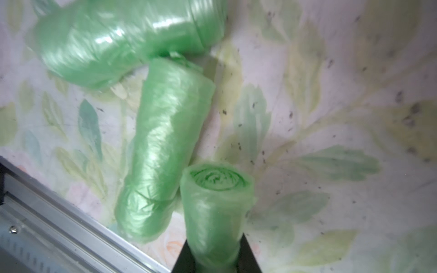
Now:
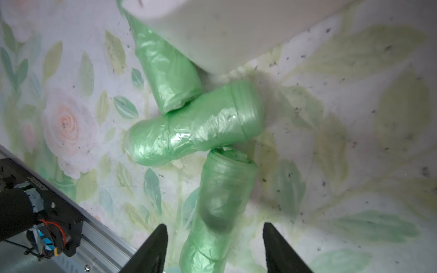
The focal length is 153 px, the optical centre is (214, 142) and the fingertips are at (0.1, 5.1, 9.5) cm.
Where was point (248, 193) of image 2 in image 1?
[198, 113]
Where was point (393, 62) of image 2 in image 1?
out of view
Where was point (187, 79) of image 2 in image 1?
out of view
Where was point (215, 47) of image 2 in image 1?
out of view
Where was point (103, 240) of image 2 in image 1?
[32, 195]
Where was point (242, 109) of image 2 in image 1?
out of view
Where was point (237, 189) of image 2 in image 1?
[184, 105]
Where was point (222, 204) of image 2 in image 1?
[164, 126]
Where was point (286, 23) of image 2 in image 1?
out of view
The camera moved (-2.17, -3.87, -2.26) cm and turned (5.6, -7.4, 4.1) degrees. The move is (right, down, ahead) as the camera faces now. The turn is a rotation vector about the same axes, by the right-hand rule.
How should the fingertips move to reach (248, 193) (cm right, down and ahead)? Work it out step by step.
Same point in image 1: (198, 113)
Lens distortion: small, but non-square pixels can throw off triangulation
Estimated depth ~ 10.9 cm
Right of the camera ~ 2.4 cm
Down from the camera ~ 3.4 cm
From the fingertips = (right, down, depth) - fingertips = (2.4, 3.4, 10.9) - (0.1, 5.1, 9.5) = (2.3, -1.7, 1.4) cm
Between the fingers? no
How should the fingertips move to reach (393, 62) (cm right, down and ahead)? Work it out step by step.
Same point in image 1: out of view, so can't triangulate
Estimated depth ~ 9.0 cm
Right of the camera ~ 10.5 cm
Down from the camera ~ -4.4 cm
From the fingertips = (right, down, depth) - fingertips = (10.5, -4.4, 9.0) - (0.1, 5.1, 9.5) = (10.4, -9.5, -0.5) cm
Between the fingers? no
